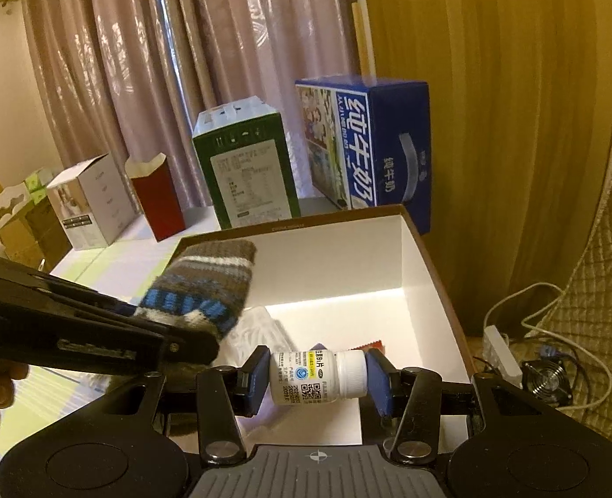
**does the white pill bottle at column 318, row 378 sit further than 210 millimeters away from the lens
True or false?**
False

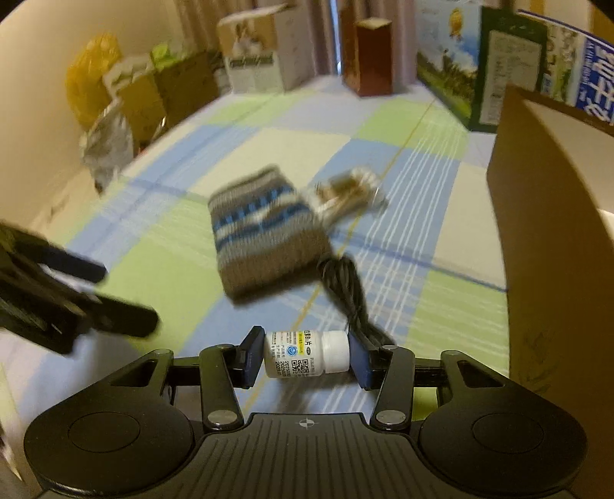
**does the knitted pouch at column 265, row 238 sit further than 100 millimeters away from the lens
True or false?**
True

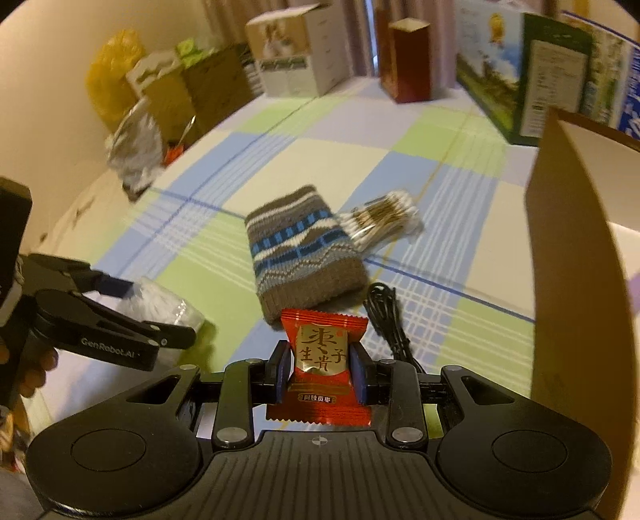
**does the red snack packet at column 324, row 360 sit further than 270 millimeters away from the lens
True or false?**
False

